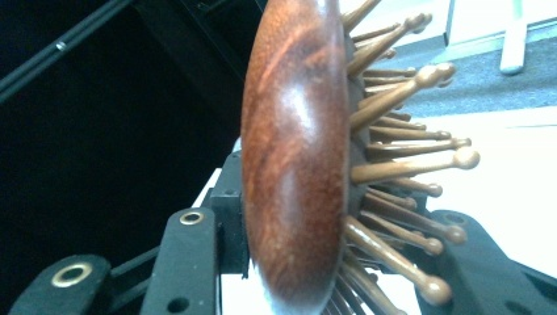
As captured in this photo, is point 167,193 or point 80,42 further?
point 167,193

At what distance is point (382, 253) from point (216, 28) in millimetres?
1395

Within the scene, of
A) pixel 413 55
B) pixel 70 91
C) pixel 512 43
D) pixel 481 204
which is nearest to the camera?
pixel 481 204

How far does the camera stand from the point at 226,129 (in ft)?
4.71

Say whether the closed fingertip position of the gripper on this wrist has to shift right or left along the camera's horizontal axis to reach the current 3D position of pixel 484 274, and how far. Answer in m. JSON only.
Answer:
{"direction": "right", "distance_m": 0.032}

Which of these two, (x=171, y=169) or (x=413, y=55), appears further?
(x=413, y=55)

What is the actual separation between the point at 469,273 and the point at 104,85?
120.7cm

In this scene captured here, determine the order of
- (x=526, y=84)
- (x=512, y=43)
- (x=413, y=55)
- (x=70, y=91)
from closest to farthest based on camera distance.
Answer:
(x=70, y=91) → (x=526, y=84) → (x=512, y=43) → (x=413, y=55)

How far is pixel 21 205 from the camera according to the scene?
2.957 feet

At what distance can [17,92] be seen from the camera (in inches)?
33.45

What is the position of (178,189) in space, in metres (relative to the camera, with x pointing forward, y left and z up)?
(1.293, 0.453, -0.148)

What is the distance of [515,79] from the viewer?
43.69 inches

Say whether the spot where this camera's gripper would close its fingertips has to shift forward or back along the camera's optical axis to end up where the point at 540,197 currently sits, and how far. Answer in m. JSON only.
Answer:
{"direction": "forward", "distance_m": 0.154}

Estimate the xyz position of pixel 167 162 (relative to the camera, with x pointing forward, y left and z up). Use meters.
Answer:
(1.238, 0.480, -0.022)

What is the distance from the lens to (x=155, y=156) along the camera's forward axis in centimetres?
119.7

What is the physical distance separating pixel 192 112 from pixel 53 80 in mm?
508

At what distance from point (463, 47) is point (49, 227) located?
1.90 m

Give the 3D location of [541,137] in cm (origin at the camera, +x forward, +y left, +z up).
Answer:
(30.9, -28.8, 2.2)

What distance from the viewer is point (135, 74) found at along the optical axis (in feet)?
3.61

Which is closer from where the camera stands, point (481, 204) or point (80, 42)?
point (481, 204)

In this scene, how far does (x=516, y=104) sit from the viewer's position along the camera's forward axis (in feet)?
3.42

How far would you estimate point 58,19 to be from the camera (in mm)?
919

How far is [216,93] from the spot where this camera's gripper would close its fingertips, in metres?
1.32

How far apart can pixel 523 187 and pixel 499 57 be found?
49.98 inches

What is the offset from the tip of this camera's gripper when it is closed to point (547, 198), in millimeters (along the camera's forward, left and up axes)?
(150, -240, -32)

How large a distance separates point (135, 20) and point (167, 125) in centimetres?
41.5

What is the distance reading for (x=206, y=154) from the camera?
1.38 meters
